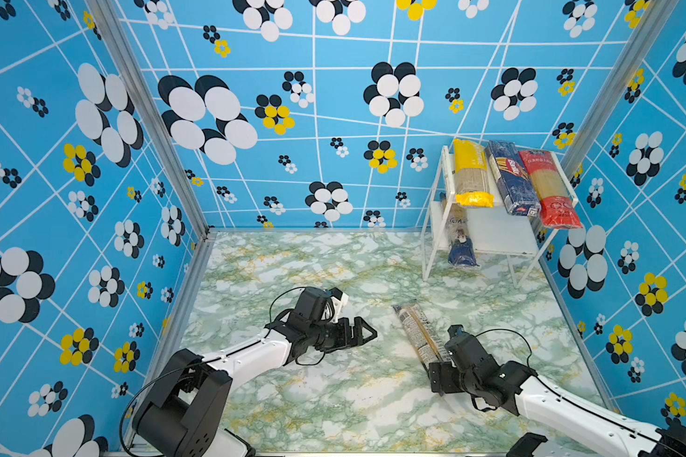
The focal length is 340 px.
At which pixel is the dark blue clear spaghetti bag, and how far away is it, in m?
(462, 251), 0.900 m
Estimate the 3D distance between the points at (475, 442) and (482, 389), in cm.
25.3
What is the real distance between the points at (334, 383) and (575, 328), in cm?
74.2
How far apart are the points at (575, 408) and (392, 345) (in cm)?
48.8
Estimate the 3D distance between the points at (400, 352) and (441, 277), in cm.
29.7
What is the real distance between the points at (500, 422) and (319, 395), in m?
0.44
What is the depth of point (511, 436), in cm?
80.7
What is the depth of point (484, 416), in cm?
83.0
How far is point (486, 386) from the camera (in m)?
0.63
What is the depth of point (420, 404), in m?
0.85
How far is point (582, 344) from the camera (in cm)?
99.9
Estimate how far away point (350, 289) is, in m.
1.07
